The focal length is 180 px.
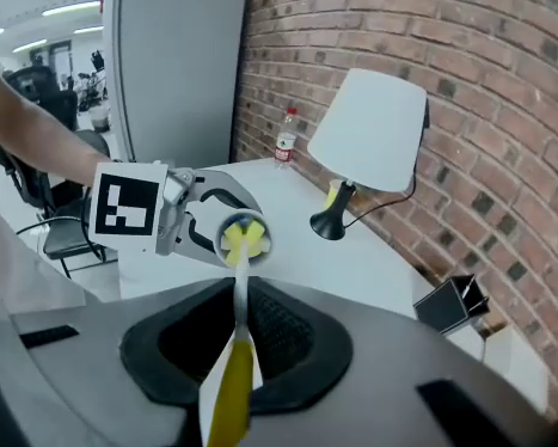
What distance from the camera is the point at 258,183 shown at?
56.7cm

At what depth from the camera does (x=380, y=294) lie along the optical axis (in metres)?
0.378

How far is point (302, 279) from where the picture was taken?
36.8 cm

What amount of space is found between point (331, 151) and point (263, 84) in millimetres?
588

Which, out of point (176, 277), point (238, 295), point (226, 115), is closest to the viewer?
point (238, 295)

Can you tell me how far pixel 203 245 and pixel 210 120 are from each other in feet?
2.411

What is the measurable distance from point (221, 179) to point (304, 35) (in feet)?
2.000

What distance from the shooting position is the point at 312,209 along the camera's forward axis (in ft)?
1.750

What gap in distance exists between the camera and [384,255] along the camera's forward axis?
46.5 centimetres

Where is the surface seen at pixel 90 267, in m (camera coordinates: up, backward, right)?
(-0.346, -0.781, -1.155)

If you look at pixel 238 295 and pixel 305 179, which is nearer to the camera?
pixel 238 295

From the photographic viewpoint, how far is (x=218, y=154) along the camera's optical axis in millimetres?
865

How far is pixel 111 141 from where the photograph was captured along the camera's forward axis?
1906 mm

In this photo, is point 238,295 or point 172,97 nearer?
point 238,295

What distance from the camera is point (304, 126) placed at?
574 mm

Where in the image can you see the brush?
(230, 392)

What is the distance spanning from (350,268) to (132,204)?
0.423 metres

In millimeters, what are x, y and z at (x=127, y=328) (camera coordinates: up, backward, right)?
(-40, -47, -50)
